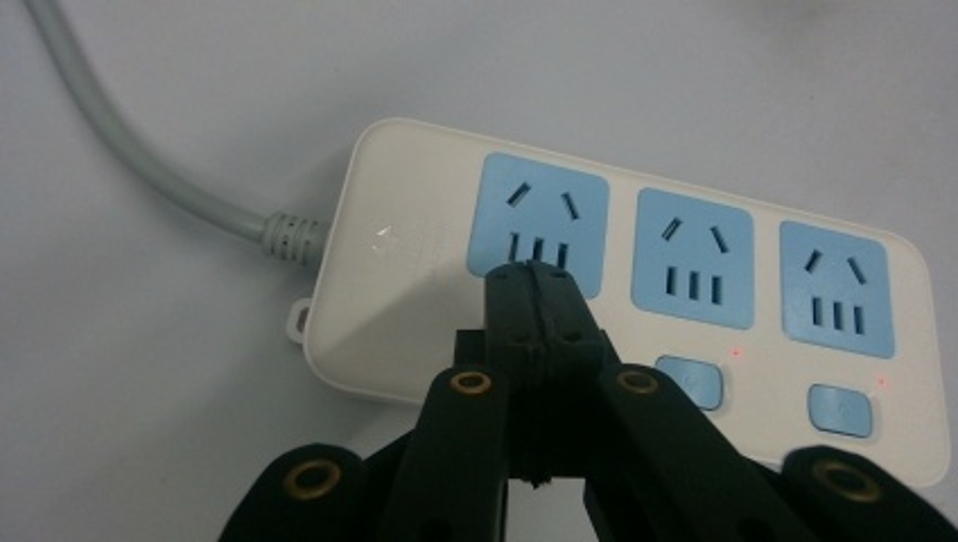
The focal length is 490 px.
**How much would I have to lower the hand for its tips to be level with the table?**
To bring its tips level with the table, the hand must descend 3.6 cm.

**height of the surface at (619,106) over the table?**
The surface at (619,106) is 0.0 cm above the table.

